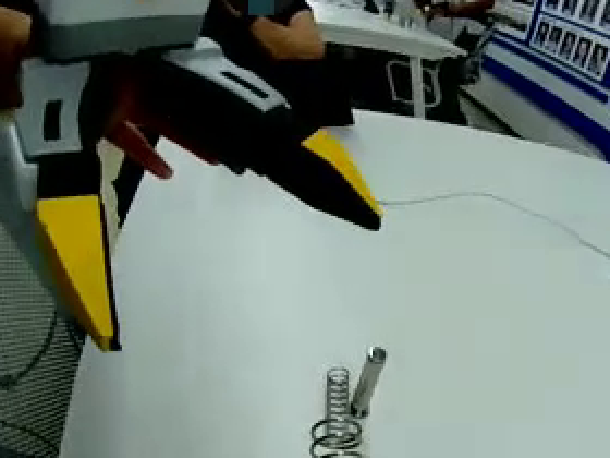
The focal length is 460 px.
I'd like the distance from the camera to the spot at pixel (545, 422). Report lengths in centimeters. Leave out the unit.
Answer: 29.6
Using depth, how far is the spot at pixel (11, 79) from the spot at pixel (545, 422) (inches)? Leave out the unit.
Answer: 16.6
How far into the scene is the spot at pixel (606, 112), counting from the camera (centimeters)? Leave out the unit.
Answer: 244.7
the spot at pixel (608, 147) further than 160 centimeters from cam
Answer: yes
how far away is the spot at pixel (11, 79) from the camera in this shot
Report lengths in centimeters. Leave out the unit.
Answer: 20.0
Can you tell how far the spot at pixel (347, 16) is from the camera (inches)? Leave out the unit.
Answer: 96.9
